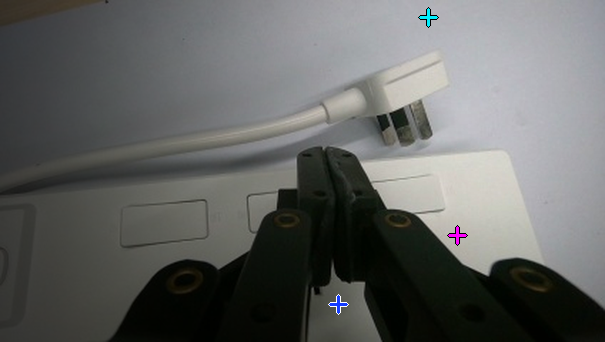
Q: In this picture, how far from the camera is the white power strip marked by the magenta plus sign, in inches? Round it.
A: 5 inches
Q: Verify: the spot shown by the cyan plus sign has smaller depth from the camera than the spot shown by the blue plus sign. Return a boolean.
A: false
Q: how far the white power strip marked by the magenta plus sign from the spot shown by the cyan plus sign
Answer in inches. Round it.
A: 5 inches
